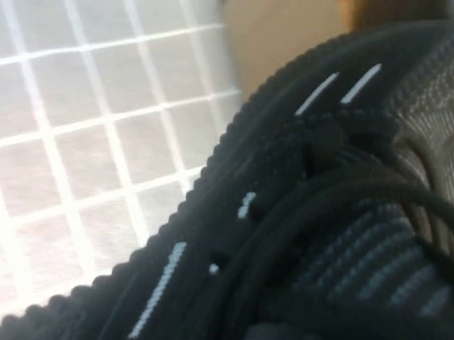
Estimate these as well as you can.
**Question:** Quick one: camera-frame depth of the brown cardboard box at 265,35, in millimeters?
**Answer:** Around 353 millimeters

